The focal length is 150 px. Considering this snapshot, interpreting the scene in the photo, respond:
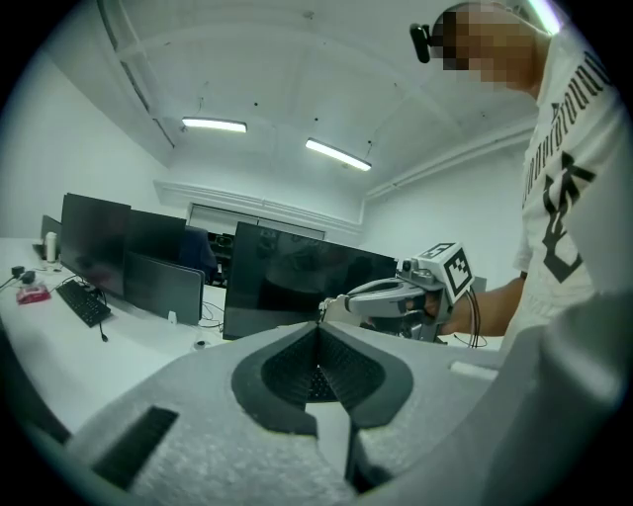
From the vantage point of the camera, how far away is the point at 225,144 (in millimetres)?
2855

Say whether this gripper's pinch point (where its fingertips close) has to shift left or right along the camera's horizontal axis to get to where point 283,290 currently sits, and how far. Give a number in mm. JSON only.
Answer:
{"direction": "left", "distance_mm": 106}

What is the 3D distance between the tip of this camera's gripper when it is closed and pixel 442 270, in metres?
0.169

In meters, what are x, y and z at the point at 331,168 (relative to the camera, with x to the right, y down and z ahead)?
(0.391, -1.990, 3.416)

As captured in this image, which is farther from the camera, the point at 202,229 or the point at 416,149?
the point at 416,149

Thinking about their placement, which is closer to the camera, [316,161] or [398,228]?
[398,228]

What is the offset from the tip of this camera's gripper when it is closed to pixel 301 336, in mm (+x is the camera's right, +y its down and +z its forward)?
(-18, 3, -22)

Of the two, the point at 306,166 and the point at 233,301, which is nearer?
the point at 233,301

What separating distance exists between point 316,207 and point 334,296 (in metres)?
3.281

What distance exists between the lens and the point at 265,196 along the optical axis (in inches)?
128.20

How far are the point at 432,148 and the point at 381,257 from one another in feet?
9.853

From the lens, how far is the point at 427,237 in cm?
209.2

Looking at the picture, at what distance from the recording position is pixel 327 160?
3157 mm

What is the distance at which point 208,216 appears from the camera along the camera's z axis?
3.259 meters

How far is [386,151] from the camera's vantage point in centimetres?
250.4

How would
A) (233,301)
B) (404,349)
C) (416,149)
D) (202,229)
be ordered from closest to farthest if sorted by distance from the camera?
(404,349), (233,301), (202,229), (416,149)

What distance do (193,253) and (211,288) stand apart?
337 millimetres

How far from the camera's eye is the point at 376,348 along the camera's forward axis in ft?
0.198

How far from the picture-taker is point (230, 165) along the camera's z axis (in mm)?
2998

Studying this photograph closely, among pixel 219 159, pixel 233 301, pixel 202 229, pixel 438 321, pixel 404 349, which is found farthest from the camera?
pixel 219 159

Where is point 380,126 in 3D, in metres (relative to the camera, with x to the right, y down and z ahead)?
(1.082, -2.076, 1.978)

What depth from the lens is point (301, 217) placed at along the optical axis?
3.417m

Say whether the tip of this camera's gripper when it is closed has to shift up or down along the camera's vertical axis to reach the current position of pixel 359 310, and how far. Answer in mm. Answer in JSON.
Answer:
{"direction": "down", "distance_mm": 28}

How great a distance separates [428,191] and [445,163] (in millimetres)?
591

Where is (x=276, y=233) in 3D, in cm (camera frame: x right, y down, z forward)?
(-11.3, -4.3, 41.6)

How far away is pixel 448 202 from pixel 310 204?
2.798 m

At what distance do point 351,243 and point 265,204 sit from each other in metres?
2.438
